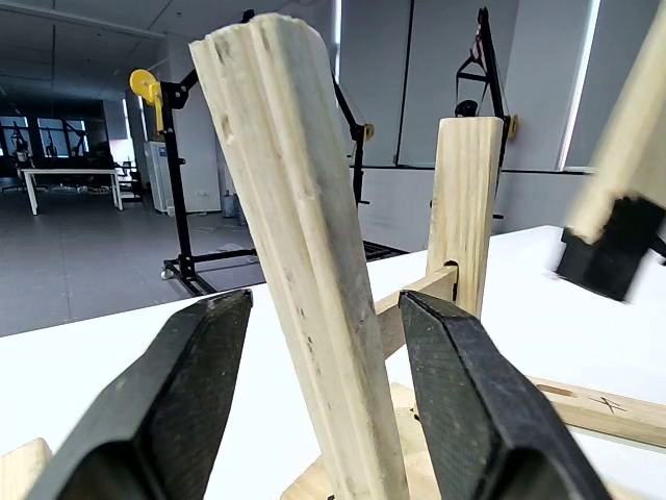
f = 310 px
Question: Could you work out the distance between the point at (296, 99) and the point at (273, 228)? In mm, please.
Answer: 36 mm

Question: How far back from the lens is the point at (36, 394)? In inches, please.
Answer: 11.1 in

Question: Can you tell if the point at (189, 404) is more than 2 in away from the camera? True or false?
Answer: true

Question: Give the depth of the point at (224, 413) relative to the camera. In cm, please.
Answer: 7.8 cm

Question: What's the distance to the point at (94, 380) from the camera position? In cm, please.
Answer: 30.3 cm

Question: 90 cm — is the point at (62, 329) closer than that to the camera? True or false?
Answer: true

